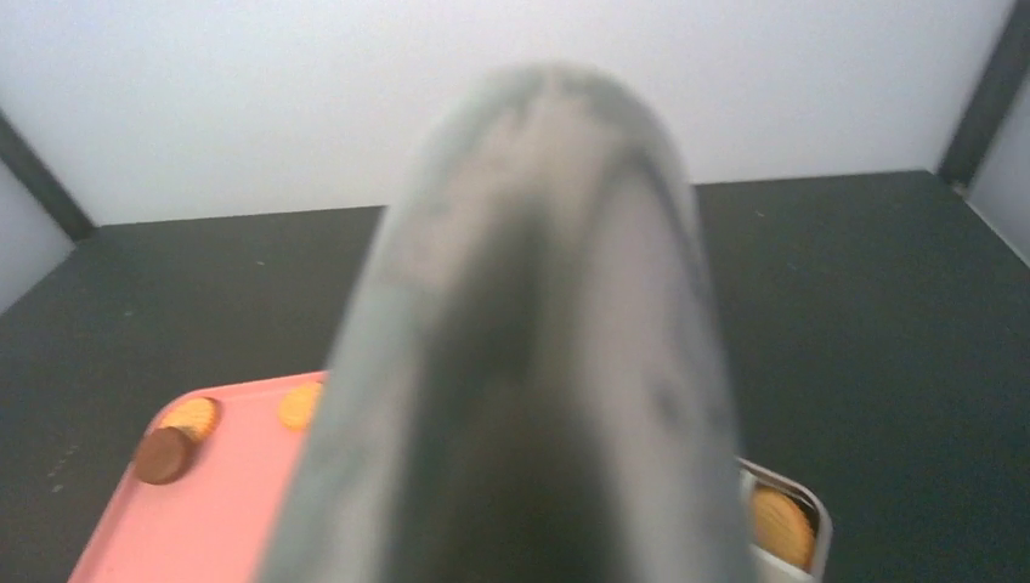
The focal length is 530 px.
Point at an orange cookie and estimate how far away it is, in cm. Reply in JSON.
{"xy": [785, 537], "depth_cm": 28.8}
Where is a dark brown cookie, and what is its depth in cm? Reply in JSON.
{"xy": [165, 448], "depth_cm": 41.6}
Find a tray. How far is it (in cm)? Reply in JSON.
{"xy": [184, 531], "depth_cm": 38.5}
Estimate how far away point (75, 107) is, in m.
0.672
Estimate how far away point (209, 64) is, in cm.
61.6
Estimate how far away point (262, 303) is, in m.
0.578
